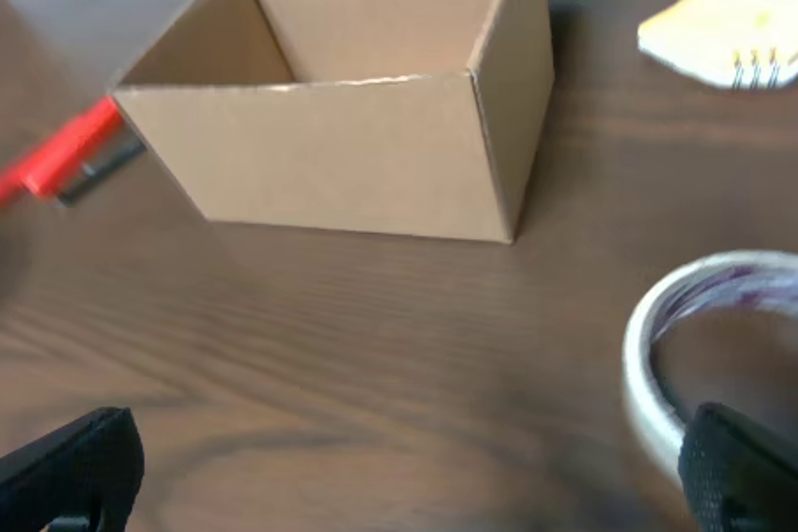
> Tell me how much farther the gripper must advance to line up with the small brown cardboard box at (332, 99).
16.3 cm in the pointing direction.
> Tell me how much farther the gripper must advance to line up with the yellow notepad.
25.9 cm in the pointing direction.
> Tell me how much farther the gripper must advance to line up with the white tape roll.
11.4 cm in the pointing direction.
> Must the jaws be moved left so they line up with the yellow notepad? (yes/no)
no
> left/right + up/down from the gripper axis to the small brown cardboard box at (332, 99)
Move the gripper 3.1 cm to the left and 2.7 cm up.
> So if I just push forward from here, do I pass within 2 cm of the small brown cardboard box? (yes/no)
no
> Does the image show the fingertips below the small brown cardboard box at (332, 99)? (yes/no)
Yes.
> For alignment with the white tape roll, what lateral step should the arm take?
Estimate: 14.3 cm to the right.
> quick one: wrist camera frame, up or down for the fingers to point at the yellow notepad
The answer is up.
